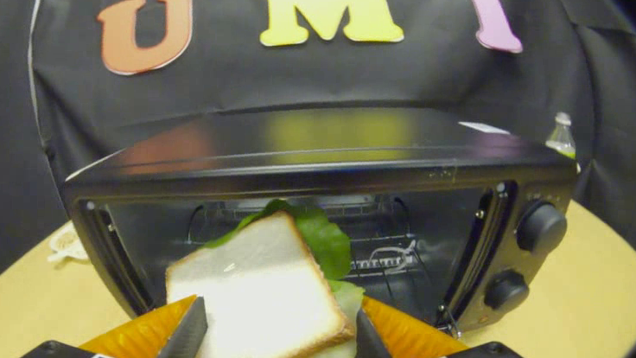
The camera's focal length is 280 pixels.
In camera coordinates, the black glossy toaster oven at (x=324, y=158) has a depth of 126 millimeters.
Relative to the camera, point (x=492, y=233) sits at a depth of 136 millimeters.
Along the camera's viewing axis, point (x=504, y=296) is 140 millimeters out.
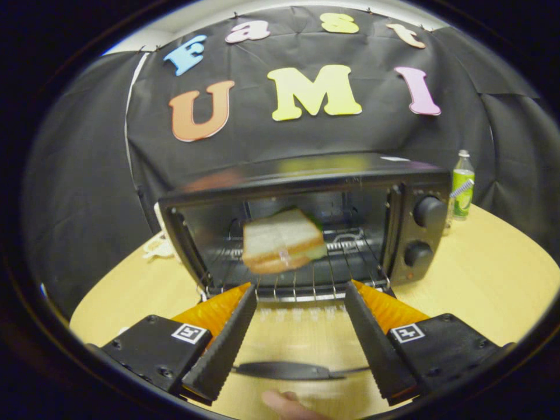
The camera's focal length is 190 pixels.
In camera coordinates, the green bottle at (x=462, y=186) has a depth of 218 millimeters.
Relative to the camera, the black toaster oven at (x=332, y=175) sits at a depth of 155 millimeters.
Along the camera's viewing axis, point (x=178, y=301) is 250 millimeters out.
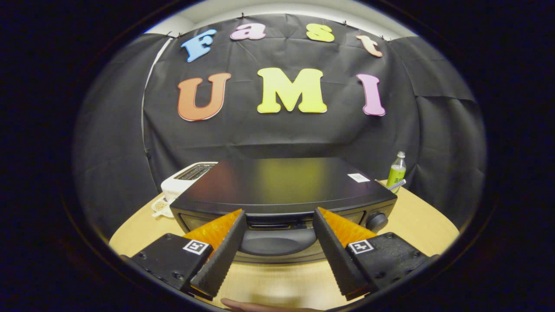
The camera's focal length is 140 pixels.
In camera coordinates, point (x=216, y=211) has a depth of 130 millimeters.
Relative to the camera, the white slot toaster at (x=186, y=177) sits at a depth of 280 millimeters.
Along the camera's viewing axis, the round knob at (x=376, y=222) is 135 millimeters out.
